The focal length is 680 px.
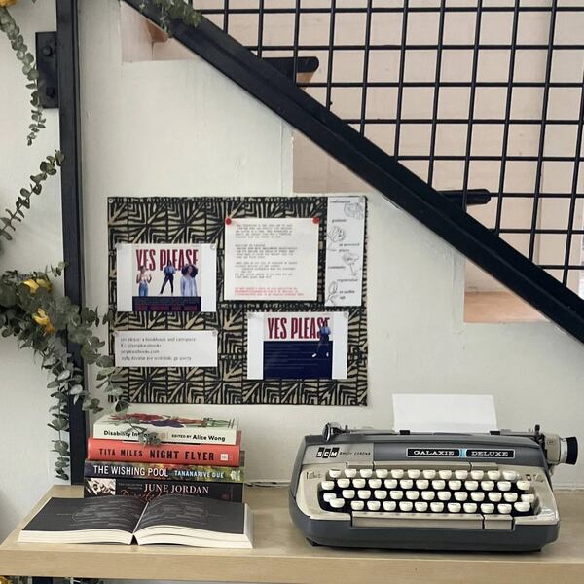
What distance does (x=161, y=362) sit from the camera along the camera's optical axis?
1491 millimetres

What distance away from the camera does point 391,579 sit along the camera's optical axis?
116 cm

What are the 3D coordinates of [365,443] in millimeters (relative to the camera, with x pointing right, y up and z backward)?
(137, -282, -1267)

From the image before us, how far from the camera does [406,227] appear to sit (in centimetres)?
144

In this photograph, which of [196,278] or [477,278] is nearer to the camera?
[196,278]

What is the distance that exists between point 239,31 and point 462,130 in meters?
0.72

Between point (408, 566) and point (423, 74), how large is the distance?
1404 mm

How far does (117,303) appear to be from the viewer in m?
1.48

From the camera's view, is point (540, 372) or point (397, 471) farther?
point (540, 372)

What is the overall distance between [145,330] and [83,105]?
0.50 m

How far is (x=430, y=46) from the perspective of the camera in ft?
4.47

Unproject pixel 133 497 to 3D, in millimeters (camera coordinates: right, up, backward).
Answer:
(-306, -398, -1316)

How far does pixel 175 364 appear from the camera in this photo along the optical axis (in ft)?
4.90

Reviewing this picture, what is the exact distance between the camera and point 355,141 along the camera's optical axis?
1.35m

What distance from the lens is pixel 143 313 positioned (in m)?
1.48

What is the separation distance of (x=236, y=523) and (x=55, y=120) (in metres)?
0.90

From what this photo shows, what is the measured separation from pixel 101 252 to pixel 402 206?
649mm

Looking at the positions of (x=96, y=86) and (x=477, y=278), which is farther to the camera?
(x=477, y=278)

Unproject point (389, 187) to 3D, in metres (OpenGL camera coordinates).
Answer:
(0.19, 0.21, -1.35)

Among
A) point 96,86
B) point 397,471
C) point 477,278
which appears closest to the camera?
point 397,471

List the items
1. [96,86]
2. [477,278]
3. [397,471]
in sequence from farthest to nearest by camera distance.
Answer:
1. [477,278]
2. [96,86]
3. [397,471]

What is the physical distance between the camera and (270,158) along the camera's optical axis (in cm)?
144

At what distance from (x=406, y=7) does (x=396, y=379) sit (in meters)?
0.77
